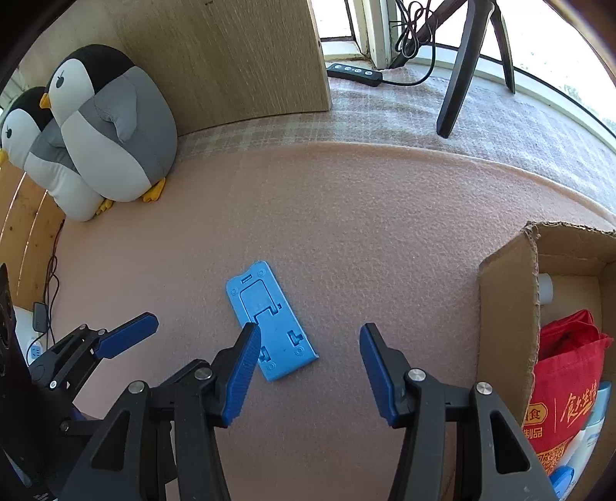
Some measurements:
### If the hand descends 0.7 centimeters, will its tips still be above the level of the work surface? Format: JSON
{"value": true}

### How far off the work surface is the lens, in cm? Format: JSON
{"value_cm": 14.9}

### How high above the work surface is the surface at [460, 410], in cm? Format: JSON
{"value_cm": 6.8}

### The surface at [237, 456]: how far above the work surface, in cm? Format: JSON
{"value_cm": 0.0}

